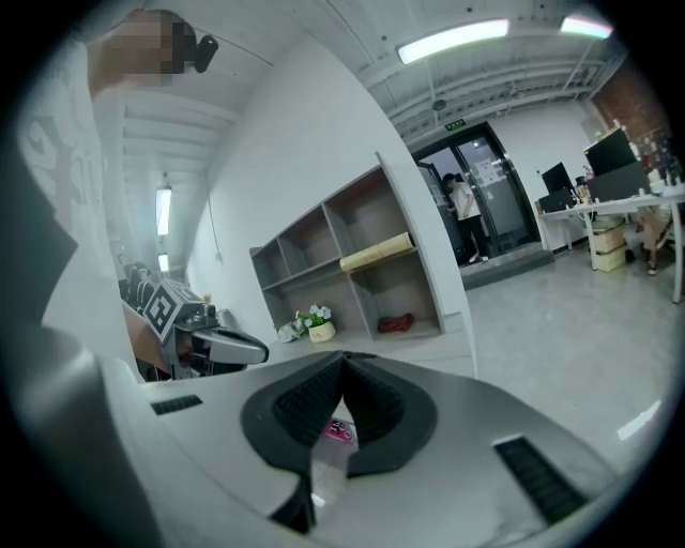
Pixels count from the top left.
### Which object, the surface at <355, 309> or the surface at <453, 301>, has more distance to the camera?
the surface at <355, 309>

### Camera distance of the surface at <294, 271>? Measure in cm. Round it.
77 centimeters

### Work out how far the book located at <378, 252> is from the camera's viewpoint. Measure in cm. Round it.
45 centimeters

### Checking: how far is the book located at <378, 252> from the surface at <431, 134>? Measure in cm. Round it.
303 centimeters

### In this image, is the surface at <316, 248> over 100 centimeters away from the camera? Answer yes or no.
no

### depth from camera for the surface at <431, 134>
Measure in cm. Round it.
201 centimeters

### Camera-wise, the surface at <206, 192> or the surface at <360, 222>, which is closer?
the surface at <360, 222>

